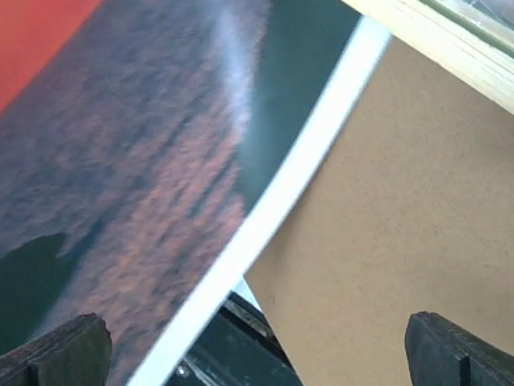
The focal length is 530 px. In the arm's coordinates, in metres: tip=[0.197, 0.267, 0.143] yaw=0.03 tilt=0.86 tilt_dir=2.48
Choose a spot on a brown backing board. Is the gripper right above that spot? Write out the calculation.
Brown backing board: at (441, 205)
Going straight down, the gripper lands at: (452, 222)
Gap right in the image ≈ -0.006 m
Gap up in the image ≈ 0.007 m
Image right, in the arm's axes = (cos(yaw), sin(yaw)) = (cos(0.03), sin(0.03)) = (1.000, 0.030)
Image up, in the arm's axes = (-sin(yaw), cos(yaw)) = (-0.030, 1.000)
Move = gap right × image right + gap up × image up = -0.006 × (1.000, 0.030) + 0.007 × (-0.030, 1.000) = (-0.006, 0.007) m
New position = tip + move = (0.197, 0.267) + (-0.006, 0.007) = (0.191, 0.274) m
Distance to move = √((-0.006)² + 0.007²) = 0.009 m
Lined up (within 0.02 m)? 0.009 < 0.02, so yes
